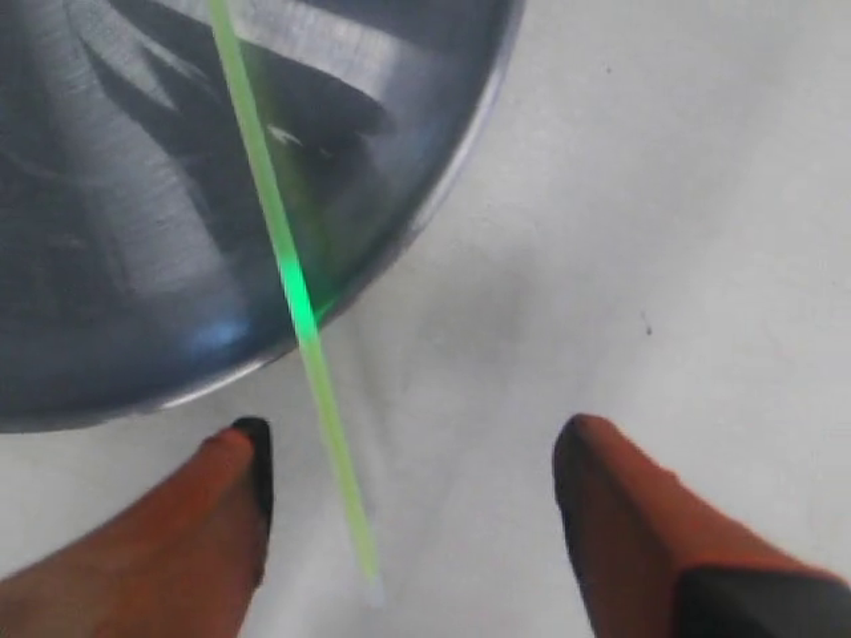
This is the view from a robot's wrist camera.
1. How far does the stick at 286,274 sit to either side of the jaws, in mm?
Left 34 millimeters.
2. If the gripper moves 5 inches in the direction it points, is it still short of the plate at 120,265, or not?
Nope.
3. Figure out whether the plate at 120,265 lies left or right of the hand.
Left.
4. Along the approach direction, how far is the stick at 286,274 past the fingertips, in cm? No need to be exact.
6 centimeters.
